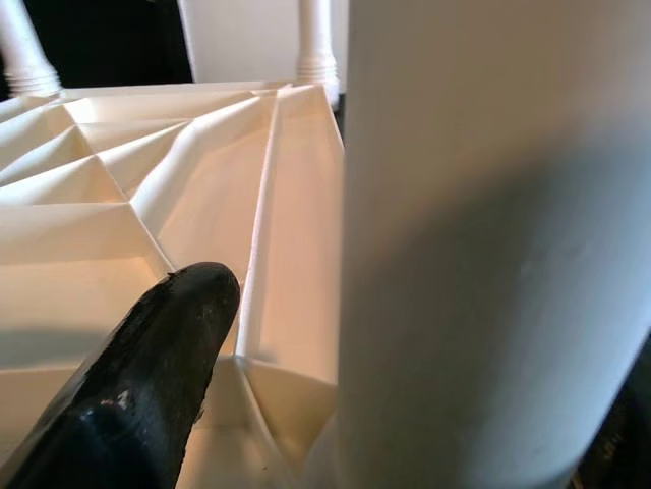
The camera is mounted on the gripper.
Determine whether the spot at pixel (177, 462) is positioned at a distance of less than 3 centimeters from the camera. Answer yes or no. no
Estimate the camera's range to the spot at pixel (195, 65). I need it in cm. 49.4
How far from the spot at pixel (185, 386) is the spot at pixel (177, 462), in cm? 1.2
